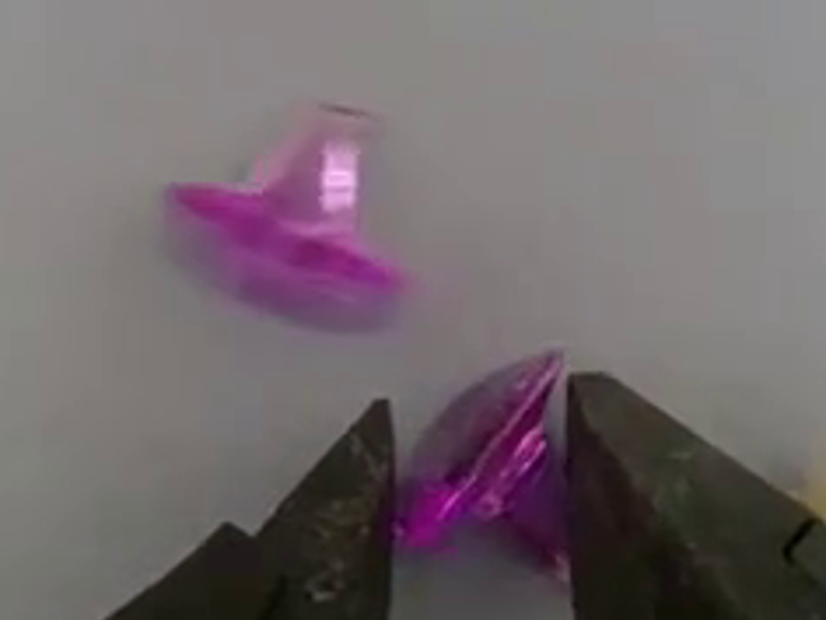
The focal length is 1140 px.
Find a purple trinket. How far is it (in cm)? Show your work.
Location: (267, 229)
Opposite edges: (266, 159), (357, 329)
Apparent size = sqrt((357 - 266)^2 + (329 - 159)^2) = 193 px
Actual size: about 2.0 cm
Distance = focal length * actual size / apparent size = 1140 * 2.0 / 193 = 11.8 cm
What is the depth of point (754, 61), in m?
0.127
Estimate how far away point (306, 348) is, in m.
0.111
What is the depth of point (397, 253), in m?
0.115
